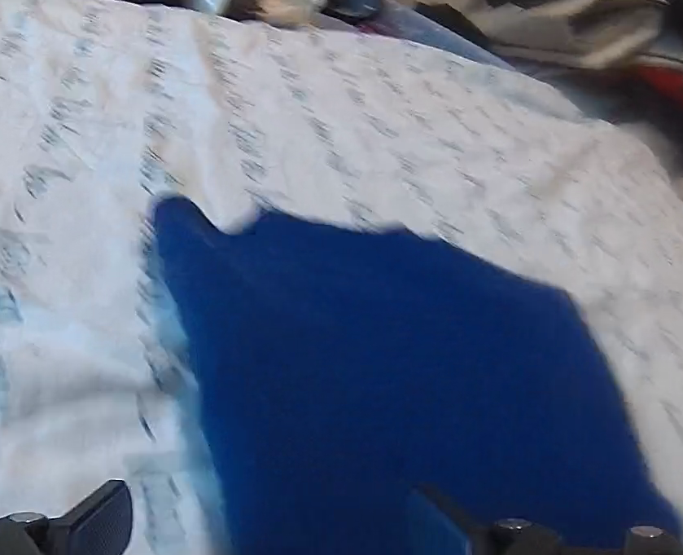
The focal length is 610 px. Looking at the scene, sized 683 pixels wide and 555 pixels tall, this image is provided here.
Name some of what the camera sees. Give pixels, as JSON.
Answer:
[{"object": "blue cloth", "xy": [387, 391]}]

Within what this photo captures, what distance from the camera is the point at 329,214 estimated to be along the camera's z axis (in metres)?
0.38

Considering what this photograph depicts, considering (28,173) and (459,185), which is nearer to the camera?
(28,173)

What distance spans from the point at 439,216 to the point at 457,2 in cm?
234.7

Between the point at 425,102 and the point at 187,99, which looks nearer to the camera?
the point at 187,99

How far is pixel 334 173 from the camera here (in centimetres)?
42.4

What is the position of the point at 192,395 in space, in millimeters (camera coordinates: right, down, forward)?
(-58, 46, 228)

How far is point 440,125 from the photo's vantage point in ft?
1.95

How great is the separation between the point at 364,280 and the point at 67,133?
210mm

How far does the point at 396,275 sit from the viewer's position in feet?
1.00

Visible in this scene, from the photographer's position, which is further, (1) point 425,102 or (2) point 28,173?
(1) point 425,102

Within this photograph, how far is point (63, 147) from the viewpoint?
1.092ft

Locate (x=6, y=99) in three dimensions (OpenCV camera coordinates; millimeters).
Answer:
(-222, -129, 357)

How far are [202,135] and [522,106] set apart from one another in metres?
0.55

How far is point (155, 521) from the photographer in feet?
0.60

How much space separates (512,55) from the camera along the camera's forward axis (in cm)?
184.3

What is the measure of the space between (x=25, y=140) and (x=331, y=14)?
75.8cm

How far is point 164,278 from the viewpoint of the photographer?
0.835ft
